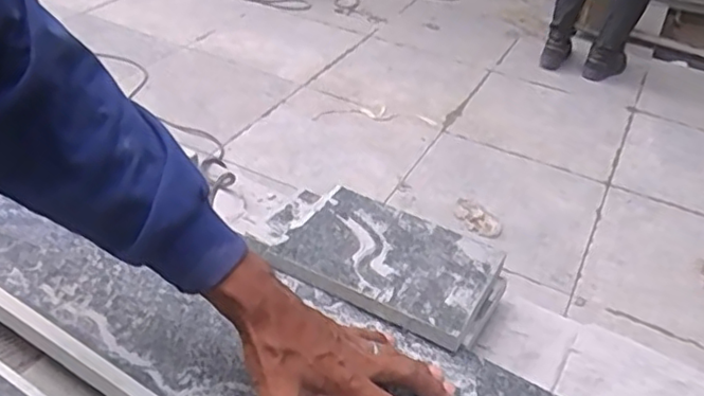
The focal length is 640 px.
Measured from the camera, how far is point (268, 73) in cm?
253.5

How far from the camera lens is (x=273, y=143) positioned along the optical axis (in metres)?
2.172

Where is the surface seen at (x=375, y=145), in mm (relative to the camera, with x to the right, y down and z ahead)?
(82, -184, 2254)

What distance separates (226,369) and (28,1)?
0.304m

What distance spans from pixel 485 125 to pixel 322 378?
6.629 ft

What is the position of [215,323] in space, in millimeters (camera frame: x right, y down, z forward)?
(-118, 109, 555)

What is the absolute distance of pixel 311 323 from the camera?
1.545 ft

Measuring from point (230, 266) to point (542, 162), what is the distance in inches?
76.96

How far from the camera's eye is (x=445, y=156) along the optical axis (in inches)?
88.53

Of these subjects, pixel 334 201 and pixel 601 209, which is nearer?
pixel 334 201

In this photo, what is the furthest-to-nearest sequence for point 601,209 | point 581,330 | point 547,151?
point 547,151 > point 601,209 > point 581,330

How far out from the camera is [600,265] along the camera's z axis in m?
1.830

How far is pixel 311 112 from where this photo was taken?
7.790 feet

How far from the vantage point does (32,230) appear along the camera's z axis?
0.621 meters

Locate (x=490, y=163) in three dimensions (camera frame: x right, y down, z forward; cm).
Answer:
(47.9, -11.9, 222.3)

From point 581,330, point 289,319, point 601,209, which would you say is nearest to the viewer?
point 289,319

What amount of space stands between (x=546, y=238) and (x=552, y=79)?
111.7 cm

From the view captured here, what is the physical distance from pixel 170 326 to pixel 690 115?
8.384ft

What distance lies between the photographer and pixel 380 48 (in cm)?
283.8

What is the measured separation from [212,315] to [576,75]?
2.534 m

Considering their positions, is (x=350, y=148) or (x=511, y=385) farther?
(x=350, y=148)

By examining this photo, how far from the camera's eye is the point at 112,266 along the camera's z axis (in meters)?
0.596

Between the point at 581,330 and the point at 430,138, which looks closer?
the point at 581,330
